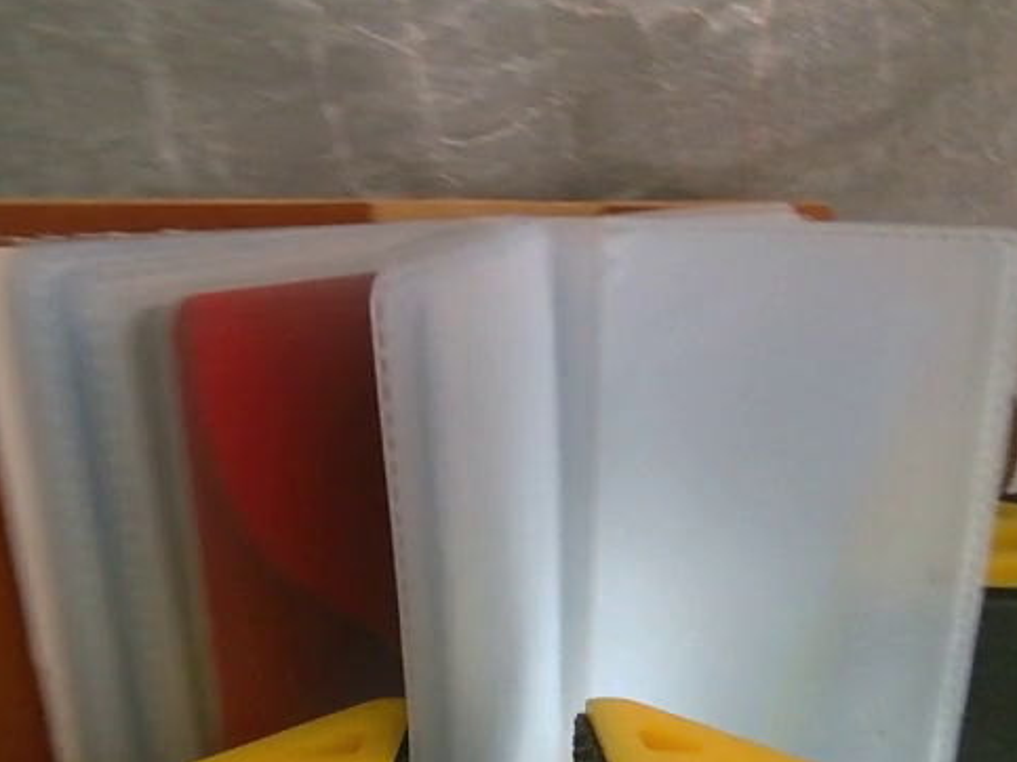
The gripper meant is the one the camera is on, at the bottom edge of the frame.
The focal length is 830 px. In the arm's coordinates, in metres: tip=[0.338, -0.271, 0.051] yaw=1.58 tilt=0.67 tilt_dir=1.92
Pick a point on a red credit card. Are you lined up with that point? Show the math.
Red credit card: at (281, 491)
Where the gripper would land, going straight down: (348, 612)
Gap right in the picture ≈ -0.017 m
Gap up in the picture ≈ 0.028 m
Picture right, in the arm's axes = (cos(yaw), sin(yaw)) = (cos(1.58), sin(1.58)) = (-0.009, 1.000)
Picture up, in the arm's axes = (-sin(yaw), cos(yaw)) = (-1.000, -0.009)
Move = gap right · picture right + gap up · picture up = -0.017 · (-0.009, 1.000) + 0.028 · (-1.000, -0.009) = (-0.028, -0.017) m
New position = tip + move = (0.338, -0.271) + (-0.028, -0.017) = (0.310, -0.288) m
Length of the move = √((-0.028)² + (-0.017)²) = 0.033 m
Lined up (within 0.02 m)? 0.033 ≥ 0.02, so no
